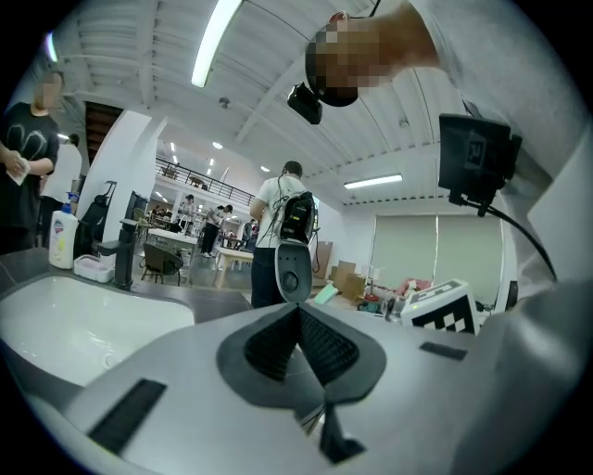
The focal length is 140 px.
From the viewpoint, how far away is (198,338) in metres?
0.05

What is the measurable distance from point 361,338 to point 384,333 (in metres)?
0.01

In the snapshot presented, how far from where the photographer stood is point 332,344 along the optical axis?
0.07 metres

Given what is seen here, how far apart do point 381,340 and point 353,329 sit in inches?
0.61

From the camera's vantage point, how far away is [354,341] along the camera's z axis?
5.5 centimetres

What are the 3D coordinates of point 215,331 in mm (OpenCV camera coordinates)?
(-44, 52, 60)

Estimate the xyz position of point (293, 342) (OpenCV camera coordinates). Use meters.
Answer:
(-0.003, 0.084, 0.094)

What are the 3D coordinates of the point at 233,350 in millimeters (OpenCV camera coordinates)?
(-28, 50, 48)

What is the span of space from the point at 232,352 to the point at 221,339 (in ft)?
0.04

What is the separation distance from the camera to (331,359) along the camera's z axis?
0.06 m

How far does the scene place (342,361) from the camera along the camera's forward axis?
55 mm

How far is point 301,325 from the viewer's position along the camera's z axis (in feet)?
0.31

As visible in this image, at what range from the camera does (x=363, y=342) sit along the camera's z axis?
5.3cm

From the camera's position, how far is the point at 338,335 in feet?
0.21

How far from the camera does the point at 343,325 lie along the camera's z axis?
70mm
